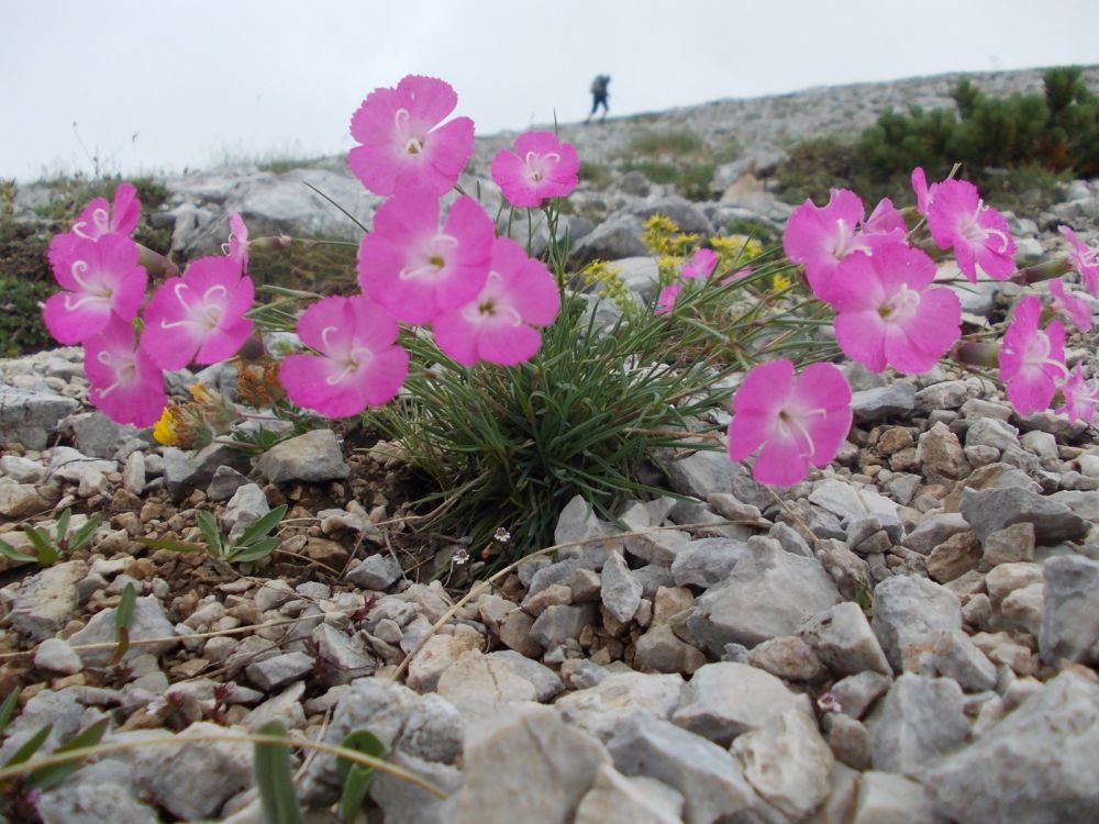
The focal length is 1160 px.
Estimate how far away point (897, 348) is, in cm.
21.4
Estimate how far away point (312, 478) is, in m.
0.30
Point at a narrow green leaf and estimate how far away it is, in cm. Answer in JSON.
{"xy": [123, 623], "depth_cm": 22.9}
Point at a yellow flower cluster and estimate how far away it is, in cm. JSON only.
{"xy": [195, 420], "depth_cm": 31.8}
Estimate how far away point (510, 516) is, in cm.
29.1
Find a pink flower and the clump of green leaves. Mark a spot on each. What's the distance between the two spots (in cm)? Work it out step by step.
Pink flower: at (425, 256), depth: about 20.3 cm
Clump of green leaves: at (581, 407), depth: about 28.0 cm
Offset across the image: about 3.9 cm
Depth offset = 28.0 - 20.3 = 7.7 cm
Straight-line distance = sqrt(offset across the image^2 + depth offset^2) = sqrt(3.9^2 + 7.7^2) = 8.6 cm
